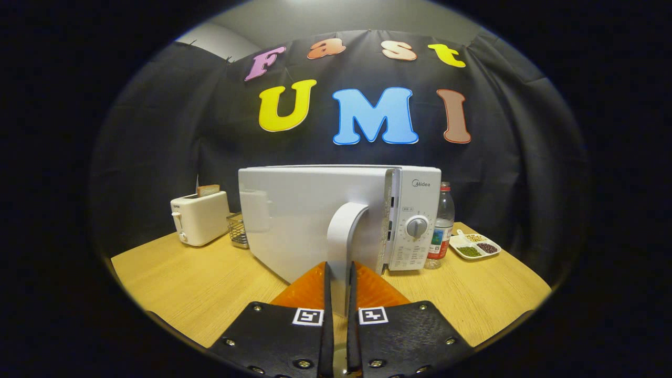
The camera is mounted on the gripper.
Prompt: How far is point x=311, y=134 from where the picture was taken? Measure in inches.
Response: 26.1 inches

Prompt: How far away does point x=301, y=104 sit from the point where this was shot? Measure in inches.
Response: 25.4 inches

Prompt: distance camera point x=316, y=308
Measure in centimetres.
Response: 7.0 centimetres

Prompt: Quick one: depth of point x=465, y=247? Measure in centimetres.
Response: 36.2 centimetres

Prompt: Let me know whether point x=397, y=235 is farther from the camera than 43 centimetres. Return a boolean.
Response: False

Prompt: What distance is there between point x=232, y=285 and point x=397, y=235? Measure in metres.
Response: 0.338 metres

